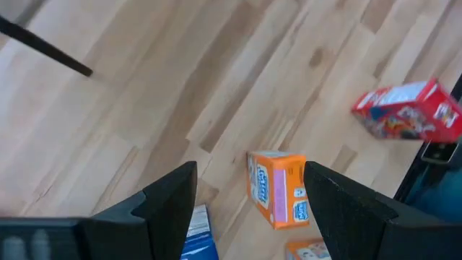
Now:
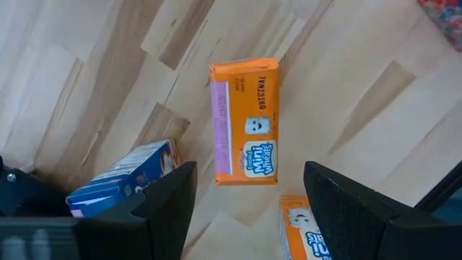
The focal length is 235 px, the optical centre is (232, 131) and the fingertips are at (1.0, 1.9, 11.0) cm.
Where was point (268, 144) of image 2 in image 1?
[305, 202]
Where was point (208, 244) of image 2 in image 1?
out of view
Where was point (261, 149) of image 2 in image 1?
[302, 205]
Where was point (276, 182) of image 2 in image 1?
[307, 224]
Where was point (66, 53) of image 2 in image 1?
[125, 142]
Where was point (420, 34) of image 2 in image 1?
[355, 129]
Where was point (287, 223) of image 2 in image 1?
[298, 258]
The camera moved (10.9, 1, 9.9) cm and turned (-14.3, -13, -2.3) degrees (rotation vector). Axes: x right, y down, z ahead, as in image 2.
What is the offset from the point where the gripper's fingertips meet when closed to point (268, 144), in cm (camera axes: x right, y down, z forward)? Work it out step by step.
Match in image 1: (305, 202)
Lens distortion: small
Corrected for the turn = (305, 202) rotated by (14.3, 13, 2.3) degrees = (362, 149)
Shift in x = 362 - 268 = 94 px
Pixels from centre = 362 - 232 = 130 px
Depth = (focal length · move right - pixels from centre · move ahead) / shift = (235 · 10.9 - 130 · 9.9) / 94 = (2561.5 - 1287) / 94 = 1274.5 / 94 = 13.6 cm
Right of the camera = (x - centre x) · depth / focal length = (268 - 232) · 13.6 / 235 = 2.1 cm
Down from the camera = (y - centre y) · depth / focal length = (144 - 131) · 13.6 / 235 = 0.8 cm
Offset = (right, down, depth) - fingertips = (2.1, 0.8, 13.6) - (1.0, 1.9, 11.0) = (1.1, -1.1, 2.6) cm
If I closed now, would that point be between the fingertips? no
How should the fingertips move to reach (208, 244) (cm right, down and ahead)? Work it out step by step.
Match in image 1: out of view, so can't triangulate
Depth by eye ≈ 30.7 cm
Right of the camera = (x - centre x) · depth / focal length = (208 - 232) · 30.7 / 235 = -3.1 cm
Down from the camera = (y - centre y) · depth / focal length = (244 - 131) · 30.7 / 235 = 14.8 cm
Offset = (right, down, depth) - fingertips = (-3.1, 14.8, 30.7) - (1.0, 1.9, 11.0) = (-4.1, 12.9, 19.7) cm
If I closed now, would that point be between the fingertips? no
